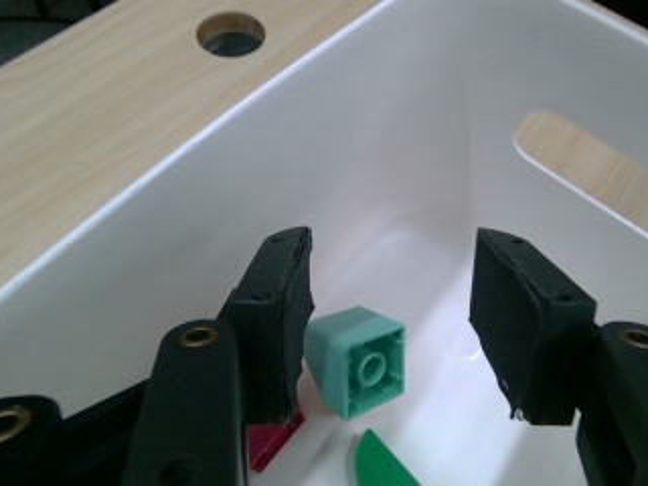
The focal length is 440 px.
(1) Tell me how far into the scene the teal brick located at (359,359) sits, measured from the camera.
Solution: 17.0 centimeters
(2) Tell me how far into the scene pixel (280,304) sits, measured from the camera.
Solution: 7.8 centimeters
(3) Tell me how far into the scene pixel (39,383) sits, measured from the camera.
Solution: 10.6 centimeters
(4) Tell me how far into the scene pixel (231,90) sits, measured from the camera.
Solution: 30.6 centimeters
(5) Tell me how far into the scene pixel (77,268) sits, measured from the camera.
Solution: 9.4 centimeters
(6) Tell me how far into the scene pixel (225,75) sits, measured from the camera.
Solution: 31.2 centimeters
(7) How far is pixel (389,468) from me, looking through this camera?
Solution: 17.1 centimeters
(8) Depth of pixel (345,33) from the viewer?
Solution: 11.8 centimeters
